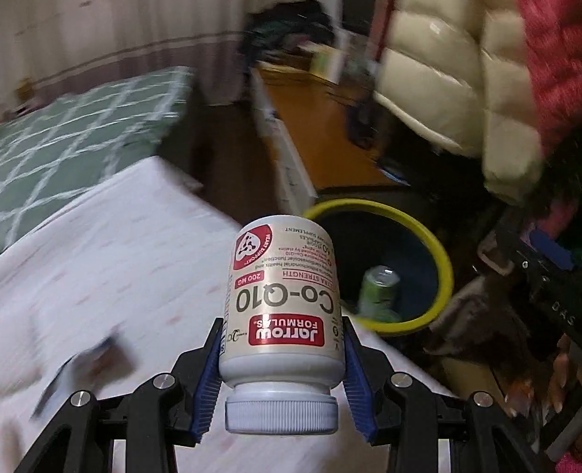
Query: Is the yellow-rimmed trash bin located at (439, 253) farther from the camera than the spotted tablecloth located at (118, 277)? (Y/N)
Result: Y
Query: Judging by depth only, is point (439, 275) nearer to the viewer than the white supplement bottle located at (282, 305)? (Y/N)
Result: N
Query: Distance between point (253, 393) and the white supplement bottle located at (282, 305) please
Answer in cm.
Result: Approximately 3cm
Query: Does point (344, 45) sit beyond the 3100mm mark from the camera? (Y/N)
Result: N
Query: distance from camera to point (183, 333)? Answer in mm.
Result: Approximately 234mm
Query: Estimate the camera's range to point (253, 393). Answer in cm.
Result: Approximately 8cm
